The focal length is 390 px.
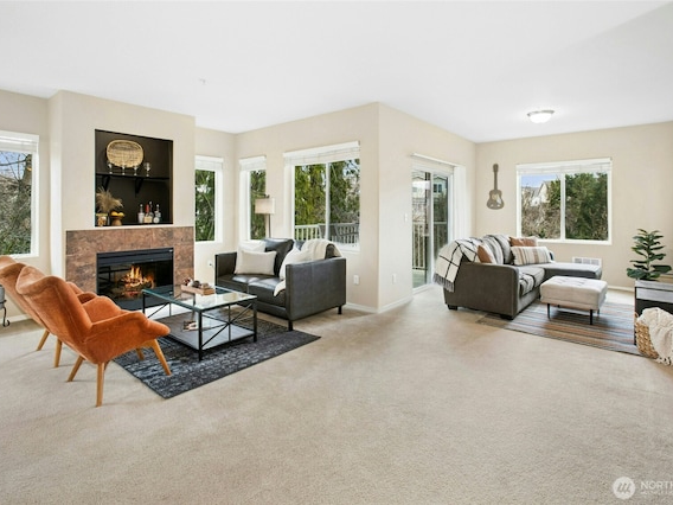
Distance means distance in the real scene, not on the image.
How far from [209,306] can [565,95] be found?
461 cm

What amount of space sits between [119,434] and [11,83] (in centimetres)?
415

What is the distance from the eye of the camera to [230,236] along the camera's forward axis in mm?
6844

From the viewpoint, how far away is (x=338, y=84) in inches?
165

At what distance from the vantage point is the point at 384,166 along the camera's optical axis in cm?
489

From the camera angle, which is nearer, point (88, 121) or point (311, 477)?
point (311, 477)

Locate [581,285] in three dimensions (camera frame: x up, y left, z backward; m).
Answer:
(-0.38, -2.86, -4.46)

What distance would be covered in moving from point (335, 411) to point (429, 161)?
15.4 feet

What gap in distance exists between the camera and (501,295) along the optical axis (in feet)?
14.8

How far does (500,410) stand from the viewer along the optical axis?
8.01 feet

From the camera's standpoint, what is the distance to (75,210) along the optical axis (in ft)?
14.8

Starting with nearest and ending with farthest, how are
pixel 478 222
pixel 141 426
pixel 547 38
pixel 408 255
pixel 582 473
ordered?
pixel 582 473, pixel 141 426, pixel 547 38, pixel 408 255, pixel 478 222

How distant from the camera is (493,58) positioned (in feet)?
11.4

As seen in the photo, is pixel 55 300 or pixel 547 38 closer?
pixel 55 300

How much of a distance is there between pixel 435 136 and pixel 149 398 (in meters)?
5.31

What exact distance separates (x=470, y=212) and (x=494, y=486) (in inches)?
247

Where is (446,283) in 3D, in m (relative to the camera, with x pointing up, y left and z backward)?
(-0.40, -1.42, -4.96)

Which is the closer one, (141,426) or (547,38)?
(141,426)

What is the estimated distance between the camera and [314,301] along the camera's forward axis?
4.38 metres

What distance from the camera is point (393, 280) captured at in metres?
5.21

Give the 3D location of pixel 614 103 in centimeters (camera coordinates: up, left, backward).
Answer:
(187, -350, -480)

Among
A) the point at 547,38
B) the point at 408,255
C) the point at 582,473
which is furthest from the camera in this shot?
the point at 408,255

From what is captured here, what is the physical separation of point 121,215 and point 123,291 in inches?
39.0
